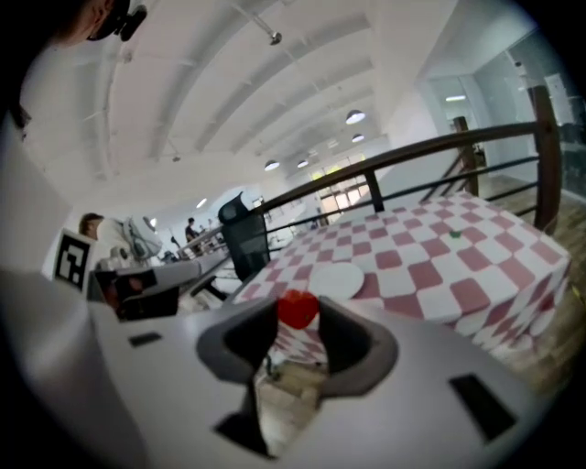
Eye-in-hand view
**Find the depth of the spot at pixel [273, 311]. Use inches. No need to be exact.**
Approx. 4 in

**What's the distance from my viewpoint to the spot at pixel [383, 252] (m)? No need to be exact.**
Approx. 0.37 m

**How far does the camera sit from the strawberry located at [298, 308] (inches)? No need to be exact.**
Approx. 4 in

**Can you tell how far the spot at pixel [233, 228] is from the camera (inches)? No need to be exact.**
Approx. 39 in

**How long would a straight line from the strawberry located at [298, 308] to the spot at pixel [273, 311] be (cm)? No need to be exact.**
Approx. 2 cm

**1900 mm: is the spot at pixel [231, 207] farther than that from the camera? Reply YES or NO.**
NO

